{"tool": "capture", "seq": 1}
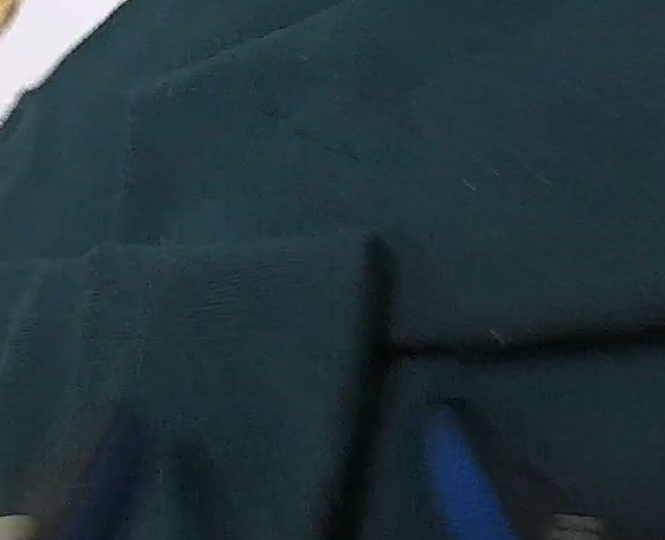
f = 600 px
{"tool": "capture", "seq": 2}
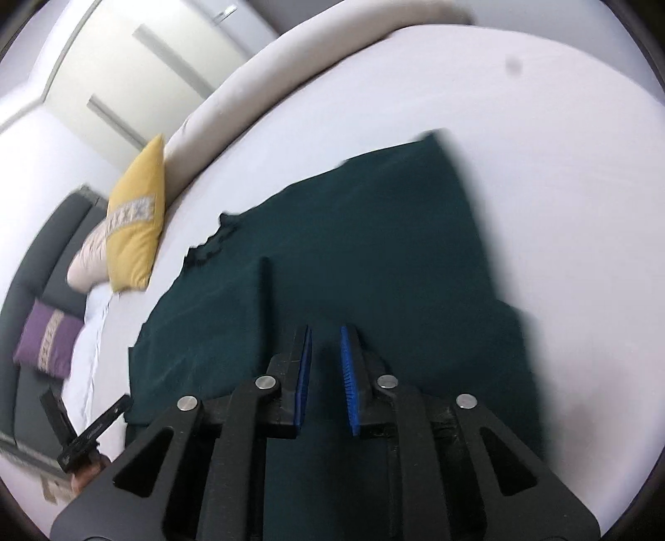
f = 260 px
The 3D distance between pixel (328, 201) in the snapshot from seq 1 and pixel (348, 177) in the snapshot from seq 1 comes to 0.8 cm.
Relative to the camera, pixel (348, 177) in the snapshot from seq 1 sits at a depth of 15.0 cm.
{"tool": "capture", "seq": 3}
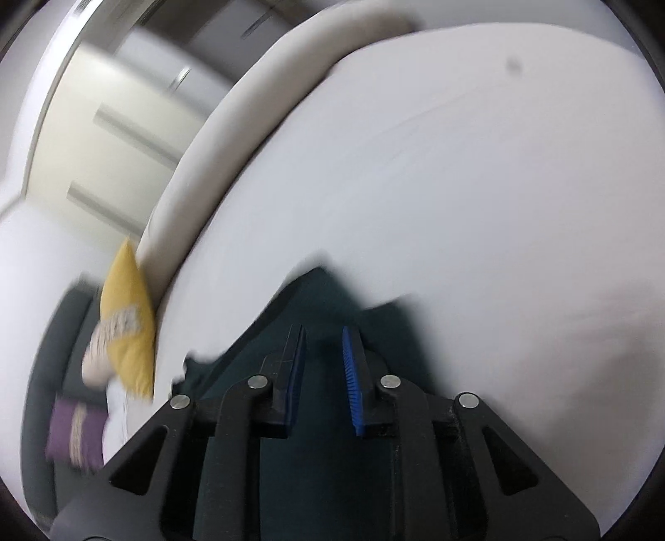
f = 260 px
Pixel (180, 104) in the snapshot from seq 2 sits 152.8 cm from the camera.
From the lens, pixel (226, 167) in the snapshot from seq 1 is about 17.1 cm away.
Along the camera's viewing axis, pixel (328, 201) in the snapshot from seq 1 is 15.1 cm out.
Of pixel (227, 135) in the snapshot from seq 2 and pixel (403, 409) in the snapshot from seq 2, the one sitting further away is pixel (227, 135) in the snapshot from seq 2.
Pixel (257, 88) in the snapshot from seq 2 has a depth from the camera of 54.7 cm.
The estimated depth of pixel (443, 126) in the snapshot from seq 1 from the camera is 14.2 cm.
